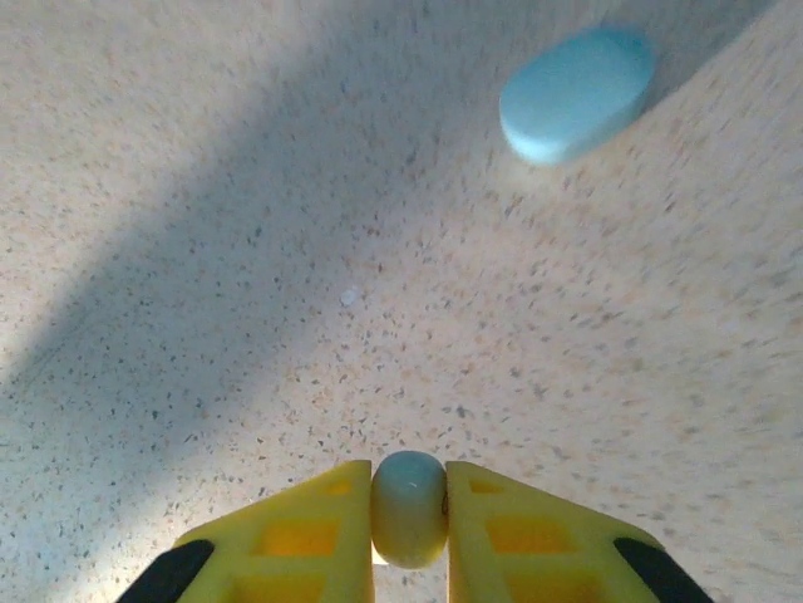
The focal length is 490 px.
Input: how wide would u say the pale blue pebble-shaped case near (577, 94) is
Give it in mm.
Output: 41 mm
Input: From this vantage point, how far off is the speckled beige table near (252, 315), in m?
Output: 0.240 m
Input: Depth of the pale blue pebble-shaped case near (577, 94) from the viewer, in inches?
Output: 7.2 in
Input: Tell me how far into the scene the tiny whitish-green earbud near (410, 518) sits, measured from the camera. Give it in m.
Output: 0.083 m
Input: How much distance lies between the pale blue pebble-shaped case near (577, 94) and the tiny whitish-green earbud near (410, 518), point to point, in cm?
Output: 16.7 cm
